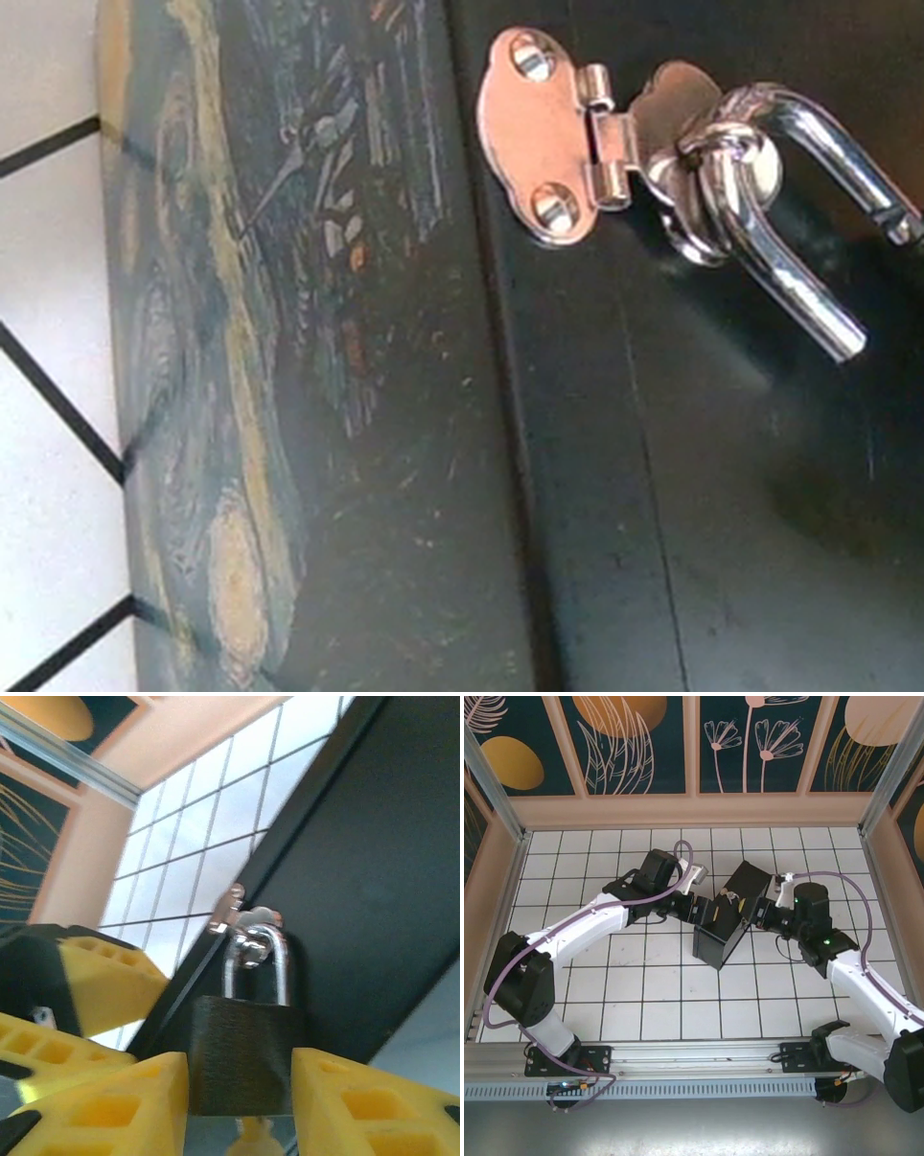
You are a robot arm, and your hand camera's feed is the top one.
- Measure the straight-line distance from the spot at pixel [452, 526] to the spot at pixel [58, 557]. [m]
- about 0.168 m
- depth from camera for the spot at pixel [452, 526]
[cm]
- about 10.1 cm
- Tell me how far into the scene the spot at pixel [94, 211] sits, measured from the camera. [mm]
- about 268 mm
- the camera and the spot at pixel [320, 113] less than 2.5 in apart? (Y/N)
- N
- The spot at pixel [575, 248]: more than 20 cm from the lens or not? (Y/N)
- N
